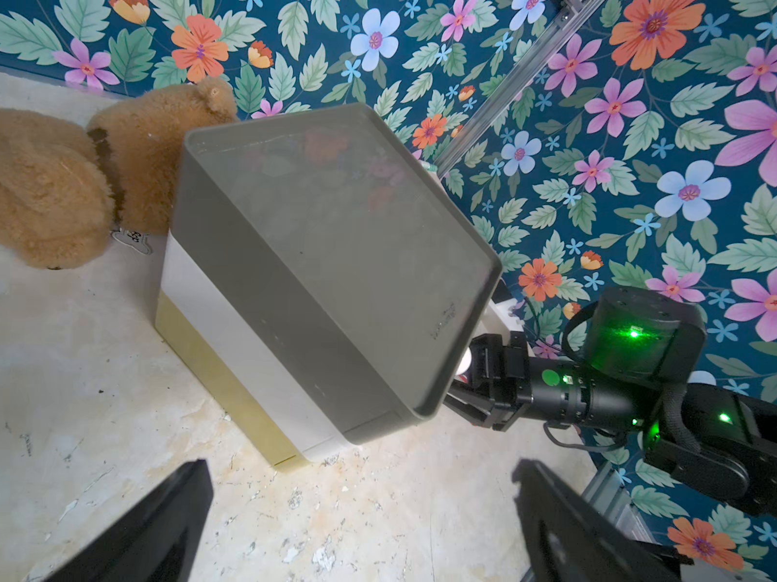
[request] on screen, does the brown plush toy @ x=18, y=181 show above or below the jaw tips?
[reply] above
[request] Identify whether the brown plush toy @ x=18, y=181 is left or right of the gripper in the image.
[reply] left
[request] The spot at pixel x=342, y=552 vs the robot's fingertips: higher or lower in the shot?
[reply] lower
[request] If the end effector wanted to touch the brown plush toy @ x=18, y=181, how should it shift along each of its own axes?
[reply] left: 241 mm, up: 53 mm, forward: 170 mm
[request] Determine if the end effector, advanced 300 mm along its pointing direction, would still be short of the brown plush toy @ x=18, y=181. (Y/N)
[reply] N
